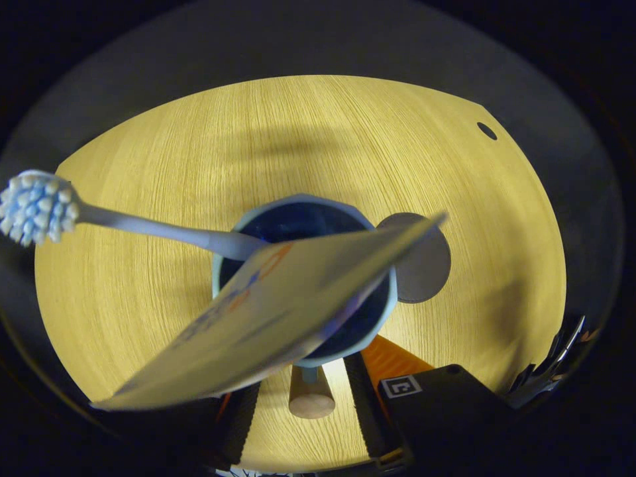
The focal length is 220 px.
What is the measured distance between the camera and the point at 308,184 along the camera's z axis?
233 millimetres

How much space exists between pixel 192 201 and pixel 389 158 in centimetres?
25.4

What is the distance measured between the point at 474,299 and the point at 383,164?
237mm

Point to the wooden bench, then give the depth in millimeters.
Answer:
(145, 166), 220 millimeters

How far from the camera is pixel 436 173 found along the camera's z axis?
25.5 centimetres

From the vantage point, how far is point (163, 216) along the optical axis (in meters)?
0.207

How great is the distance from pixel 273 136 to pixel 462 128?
0.366 metres

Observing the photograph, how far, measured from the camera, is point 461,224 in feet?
0.789

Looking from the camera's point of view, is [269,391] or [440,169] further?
[440,169]

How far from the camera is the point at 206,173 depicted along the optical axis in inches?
8.95

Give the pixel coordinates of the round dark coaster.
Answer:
[426,265]

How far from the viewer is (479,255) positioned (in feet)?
0.767

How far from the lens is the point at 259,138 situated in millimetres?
245

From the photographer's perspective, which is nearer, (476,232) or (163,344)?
(163,344)

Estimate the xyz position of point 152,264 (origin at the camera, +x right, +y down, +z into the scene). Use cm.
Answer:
(-19.4, 3.4, 19.3)

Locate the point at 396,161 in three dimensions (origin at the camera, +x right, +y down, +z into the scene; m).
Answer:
(0.105, -0.114, 0.250)

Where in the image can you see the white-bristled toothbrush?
[78, 214]

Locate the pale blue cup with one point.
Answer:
(326,216)

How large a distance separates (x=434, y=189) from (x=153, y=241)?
36.5 cm

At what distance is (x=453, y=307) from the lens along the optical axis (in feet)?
0.703
